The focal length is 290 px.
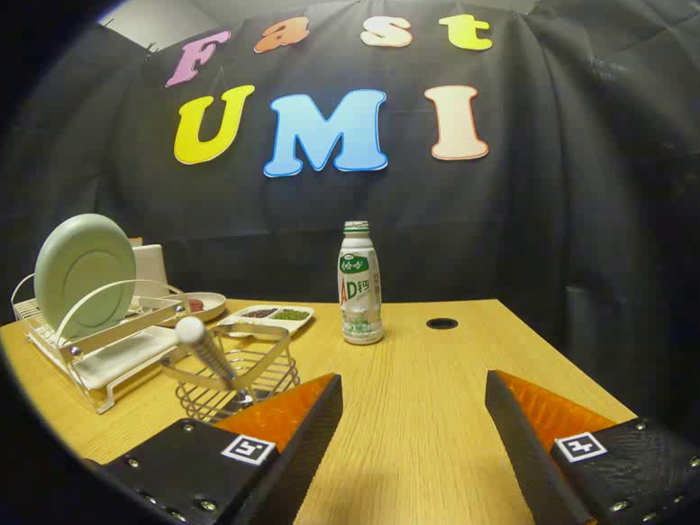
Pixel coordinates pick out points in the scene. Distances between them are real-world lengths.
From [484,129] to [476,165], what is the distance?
0.141 meters

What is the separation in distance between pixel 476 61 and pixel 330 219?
79.0 centimetres

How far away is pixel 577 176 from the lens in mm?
558

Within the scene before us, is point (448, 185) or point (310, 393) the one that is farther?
point (448, 185)

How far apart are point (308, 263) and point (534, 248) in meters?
0.608

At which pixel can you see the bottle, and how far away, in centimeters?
(361, 287), 39.4 centimeters

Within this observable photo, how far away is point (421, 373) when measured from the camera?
27.3cm

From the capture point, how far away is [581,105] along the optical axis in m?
0.492

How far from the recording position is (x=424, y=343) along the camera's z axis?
1.147 ft

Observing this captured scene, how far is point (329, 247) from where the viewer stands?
2.553 feet

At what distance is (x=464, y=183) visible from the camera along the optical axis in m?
0.726

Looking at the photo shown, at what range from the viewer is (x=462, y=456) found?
0.135 m

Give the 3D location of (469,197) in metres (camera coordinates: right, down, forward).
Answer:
(0.313, -0.202, 0.723)

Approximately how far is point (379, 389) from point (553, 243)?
2.203ft

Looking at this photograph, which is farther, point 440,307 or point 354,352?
point 440,307

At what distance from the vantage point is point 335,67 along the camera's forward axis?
2.513ft

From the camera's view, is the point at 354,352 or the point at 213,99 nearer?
the point at 354,352

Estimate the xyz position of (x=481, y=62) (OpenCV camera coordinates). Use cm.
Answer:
(38.7, -78.8, 70.2)

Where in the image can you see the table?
(412, 485)
